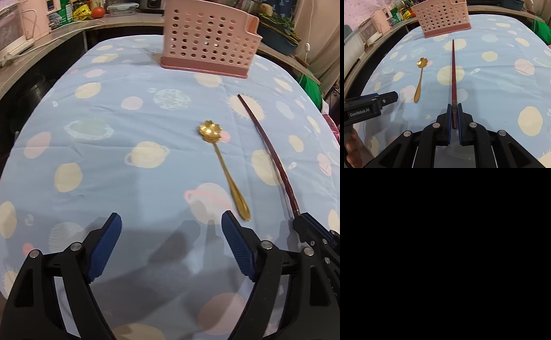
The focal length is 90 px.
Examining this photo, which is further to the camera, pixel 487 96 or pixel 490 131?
pixel 487 96

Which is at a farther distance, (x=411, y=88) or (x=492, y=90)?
(x=411, y=88)

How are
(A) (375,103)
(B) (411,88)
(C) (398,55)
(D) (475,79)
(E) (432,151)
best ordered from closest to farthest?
(E) (432,151) → (A) (375,103) → (D) (475,79) → (B) (411,88) → (C) (398,55)

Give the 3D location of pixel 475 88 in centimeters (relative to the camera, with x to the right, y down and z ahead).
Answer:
(4.5, 0.7, 14.6)

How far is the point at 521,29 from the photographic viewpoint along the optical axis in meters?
0.24

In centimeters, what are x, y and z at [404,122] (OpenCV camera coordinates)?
(-7.7, 6.8, 14.2)

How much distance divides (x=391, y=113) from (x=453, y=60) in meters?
0.17

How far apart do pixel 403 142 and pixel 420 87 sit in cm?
13.2

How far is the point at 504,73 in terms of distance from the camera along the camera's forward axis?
0.14 meters

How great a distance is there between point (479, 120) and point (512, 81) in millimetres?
87

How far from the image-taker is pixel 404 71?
234 mm

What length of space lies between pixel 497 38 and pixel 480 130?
24.8 cm

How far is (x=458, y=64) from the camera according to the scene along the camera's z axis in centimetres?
19.0

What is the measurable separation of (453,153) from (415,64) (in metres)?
0.22

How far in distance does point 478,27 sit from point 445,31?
0.12 m

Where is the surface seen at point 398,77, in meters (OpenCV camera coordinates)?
(-0.132, -0.019, 0.227)

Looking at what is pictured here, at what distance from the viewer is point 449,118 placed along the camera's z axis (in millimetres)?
88

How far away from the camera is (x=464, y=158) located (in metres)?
0.09

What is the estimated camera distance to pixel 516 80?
12.8cm

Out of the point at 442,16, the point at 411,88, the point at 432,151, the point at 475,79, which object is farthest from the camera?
the point at 442,16

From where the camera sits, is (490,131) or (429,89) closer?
(490,131)

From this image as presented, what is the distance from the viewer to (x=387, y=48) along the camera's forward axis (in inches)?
22.61

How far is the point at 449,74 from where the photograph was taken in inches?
7.05
